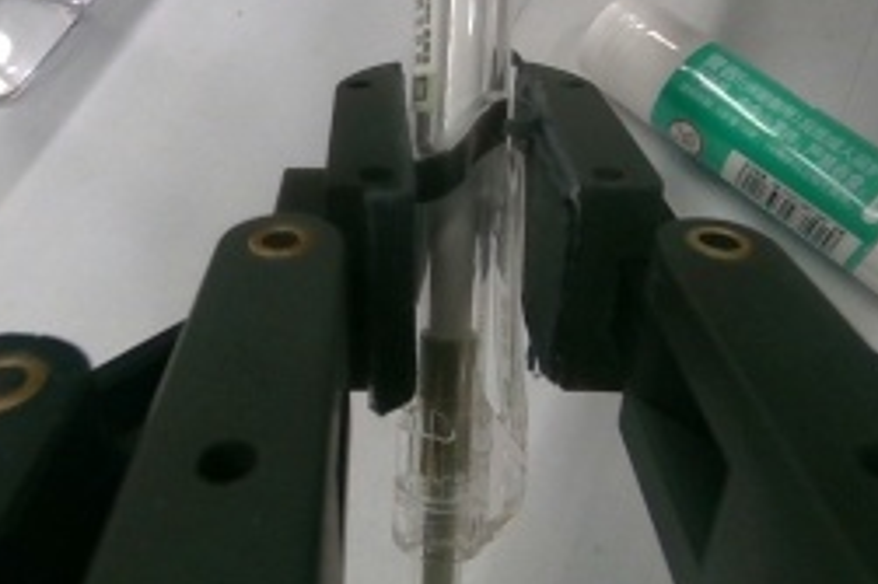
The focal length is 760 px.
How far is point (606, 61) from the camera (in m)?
0.191
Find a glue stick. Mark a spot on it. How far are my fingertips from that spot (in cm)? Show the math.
Where the fingertips would meet: pixel (439, 170), depth ~ 10.8 cm
Glue stick: pixel (841, 194), depth ~ 15.8 cm
Ahead = object depth - fingertip depth = 15.8 - 10.8 = 5.0 cm
Right of the fingertips ~ 8.6 cm
Down from the fingertips ~ 0.3 cm
Distance = sqrt(ahead**2 + right**2 + down**2) = sqrt(5.0**2 + 8.6**2 + 0.3**2) = 10.0 cm
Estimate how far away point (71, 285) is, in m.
0.210
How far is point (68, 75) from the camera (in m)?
0.251
